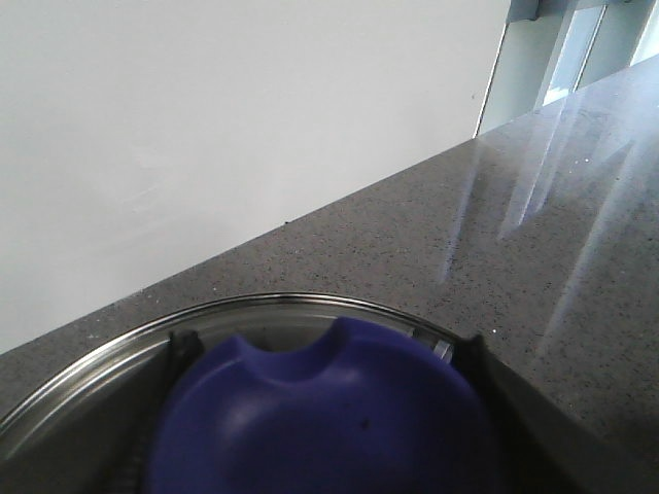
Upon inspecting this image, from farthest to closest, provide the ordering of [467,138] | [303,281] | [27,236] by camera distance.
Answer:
[467,138] → [303,281] → [27,236]

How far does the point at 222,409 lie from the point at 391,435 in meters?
0.030

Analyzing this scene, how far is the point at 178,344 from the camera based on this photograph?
10.1 cm

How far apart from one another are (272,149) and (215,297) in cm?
13.1

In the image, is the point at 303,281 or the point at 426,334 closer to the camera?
the point at 426,334

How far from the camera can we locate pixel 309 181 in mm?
486

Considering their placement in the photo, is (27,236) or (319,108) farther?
(319,108)

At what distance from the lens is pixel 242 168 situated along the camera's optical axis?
412mm

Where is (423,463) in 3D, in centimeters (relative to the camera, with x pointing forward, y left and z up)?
(8.9, -1.6, -4.1)

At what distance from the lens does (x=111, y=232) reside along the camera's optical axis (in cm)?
35.1

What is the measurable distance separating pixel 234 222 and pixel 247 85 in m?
0.118

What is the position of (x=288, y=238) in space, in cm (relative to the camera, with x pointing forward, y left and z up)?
(47.0, 3.8, -1.1)

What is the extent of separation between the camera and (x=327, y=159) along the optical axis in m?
0.490

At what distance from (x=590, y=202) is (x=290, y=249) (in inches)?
14.32

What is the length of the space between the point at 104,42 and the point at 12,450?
229 millimetres

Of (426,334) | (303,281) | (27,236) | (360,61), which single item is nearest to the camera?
(426,334)

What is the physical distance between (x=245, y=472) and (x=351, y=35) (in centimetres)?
40.7

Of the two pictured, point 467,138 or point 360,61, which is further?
point 467,138

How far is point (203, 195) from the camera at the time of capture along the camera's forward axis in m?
0.395

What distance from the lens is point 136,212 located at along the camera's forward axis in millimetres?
358

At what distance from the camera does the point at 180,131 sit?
35.4cm

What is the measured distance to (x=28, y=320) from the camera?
336 millimetres

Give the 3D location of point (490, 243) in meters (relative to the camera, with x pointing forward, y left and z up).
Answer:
(0.499, -0.157, -0.016)
